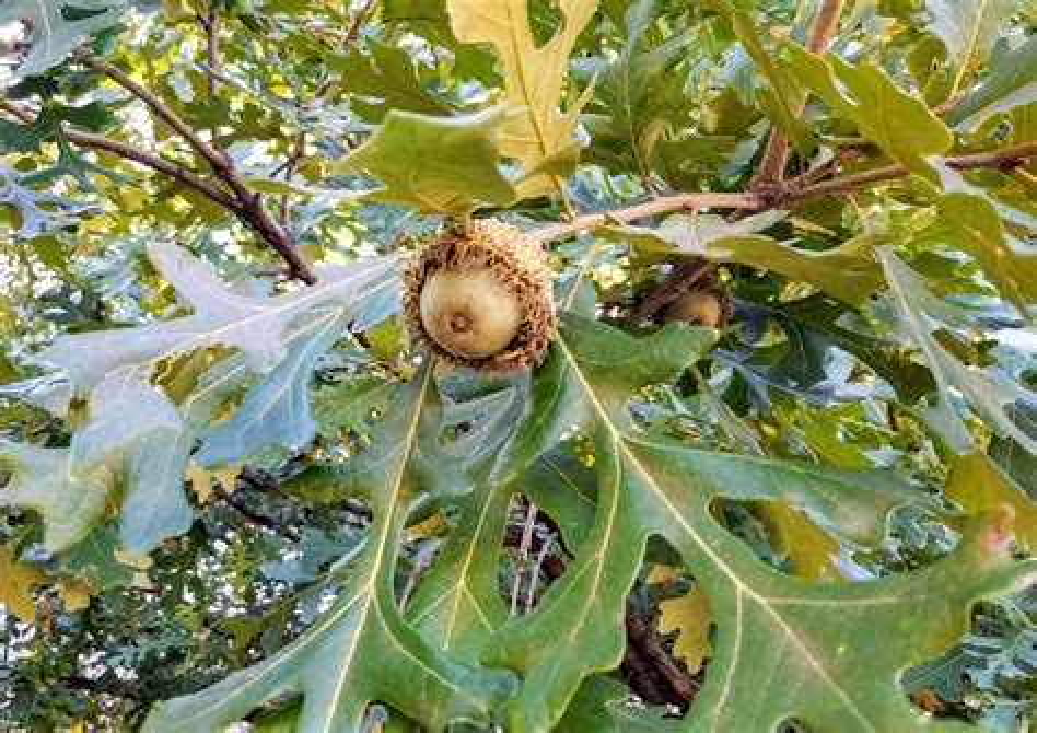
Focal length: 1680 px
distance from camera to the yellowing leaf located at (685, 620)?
Roughly 64.8 cm.
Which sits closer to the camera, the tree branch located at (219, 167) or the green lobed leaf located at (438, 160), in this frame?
The green lobed leaf.
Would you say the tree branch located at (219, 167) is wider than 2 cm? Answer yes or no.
No.
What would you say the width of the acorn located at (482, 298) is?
Roughly 4.0 cm.
